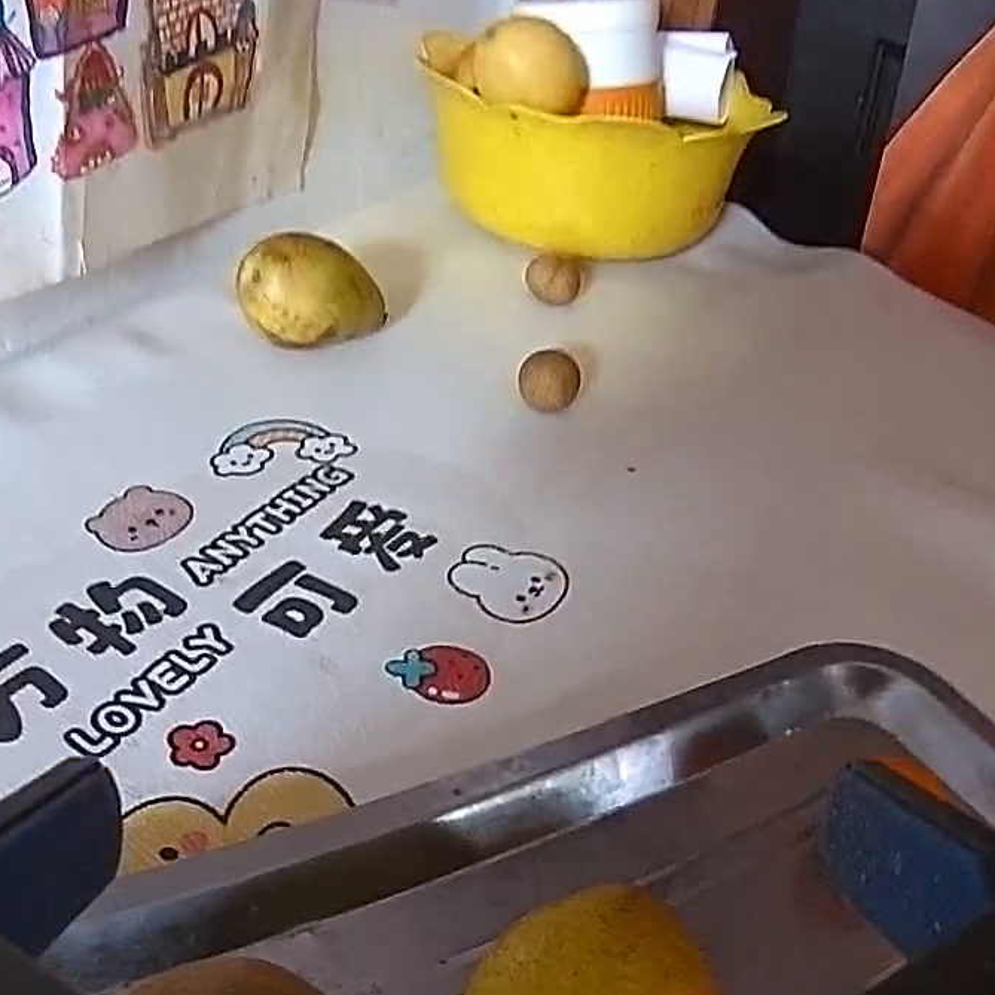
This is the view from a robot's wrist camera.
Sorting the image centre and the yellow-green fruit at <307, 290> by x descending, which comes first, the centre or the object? The centre
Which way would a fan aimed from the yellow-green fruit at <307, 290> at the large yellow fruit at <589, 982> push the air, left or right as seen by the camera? Right
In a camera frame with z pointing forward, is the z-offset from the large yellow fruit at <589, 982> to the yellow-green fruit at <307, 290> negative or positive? Positive
